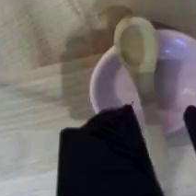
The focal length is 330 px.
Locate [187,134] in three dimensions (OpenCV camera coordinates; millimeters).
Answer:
(66, 27, 253)

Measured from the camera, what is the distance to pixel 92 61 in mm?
213

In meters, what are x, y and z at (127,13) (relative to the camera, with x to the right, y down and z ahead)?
(0.017, -0.050, 0.198)

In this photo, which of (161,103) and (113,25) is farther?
(161,103)

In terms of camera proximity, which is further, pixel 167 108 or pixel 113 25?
pixel 167 108

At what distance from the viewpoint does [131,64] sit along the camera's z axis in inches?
7.73

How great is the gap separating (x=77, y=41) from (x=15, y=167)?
0.12 m

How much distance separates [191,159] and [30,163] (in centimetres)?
12.5

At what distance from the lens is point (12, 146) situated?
0.25m

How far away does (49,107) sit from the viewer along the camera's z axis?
0.23 m

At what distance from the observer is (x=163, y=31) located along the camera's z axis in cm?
19.5

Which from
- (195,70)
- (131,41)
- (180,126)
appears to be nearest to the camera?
(131,41)

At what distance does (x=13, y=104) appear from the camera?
0.739ft

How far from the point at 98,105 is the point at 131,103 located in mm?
25

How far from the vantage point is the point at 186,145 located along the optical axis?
0.852 feet

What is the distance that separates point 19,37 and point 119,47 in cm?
6.1

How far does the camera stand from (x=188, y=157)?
0.878 feet

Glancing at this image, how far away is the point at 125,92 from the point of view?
224 millimetres

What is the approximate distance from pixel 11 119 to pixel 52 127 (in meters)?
0.03

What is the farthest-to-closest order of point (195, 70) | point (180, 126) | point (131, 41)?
1. point (180, 126)
2. point (195, 70)
3. point (131, 41)

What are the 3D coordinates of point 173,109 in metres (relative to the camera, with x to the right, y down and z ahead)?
(0.052, 0.007, 0.232)

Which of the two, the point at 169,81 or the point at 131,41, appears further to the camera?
the point at 169,81

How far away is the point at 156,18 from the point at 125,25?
0.03 m
